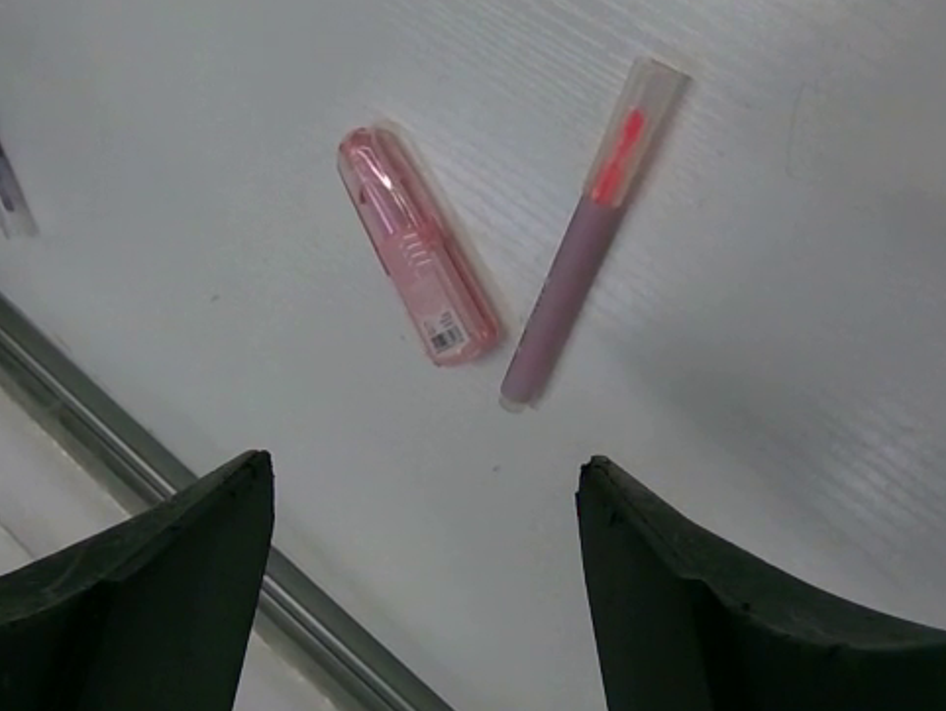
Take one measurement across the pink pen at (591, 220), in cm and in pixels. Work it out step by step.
Physical size ~ 11.8 cm
Edge pixels: (505, 407), (664, 65)
Size in pixels = sqrt((664 - 505)**2 + (407 - 65)**2) = 377 px
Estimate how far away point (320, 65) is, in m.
0.260
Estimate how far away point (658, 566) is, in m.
0.090
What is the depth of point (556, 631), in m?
0.306
